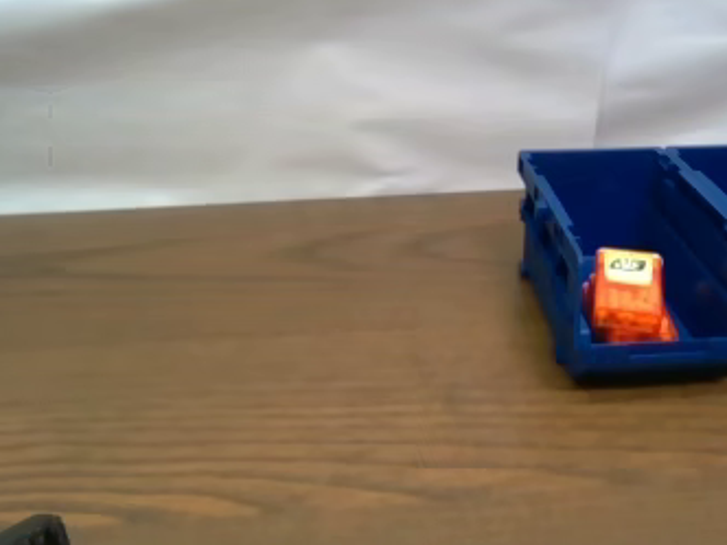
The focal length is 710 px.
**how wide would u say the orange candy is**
The real-world width of the orange candy is close to 4.2 cm.

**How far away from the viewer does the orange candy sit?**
Relative to the camera, the orange candy sits at a depth of 38.8 cm.

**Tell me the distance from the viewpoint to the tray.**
Looking through the camera, the tray is about 36.7 cm away.

